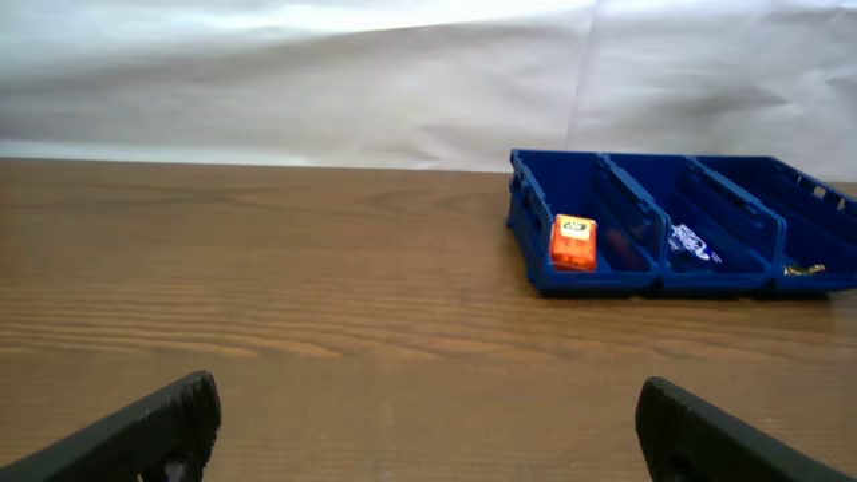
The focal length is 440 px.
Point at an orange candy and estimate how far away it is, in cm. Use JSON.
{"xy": [572, 233], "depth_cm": 39.3}
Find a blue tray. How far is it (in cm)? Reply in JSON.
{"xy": [774, 220], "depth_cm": 35.8}
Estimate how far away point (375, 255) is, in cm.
43.7
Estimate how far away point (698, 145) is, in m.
0.600
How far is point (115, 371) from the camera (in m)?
0.305
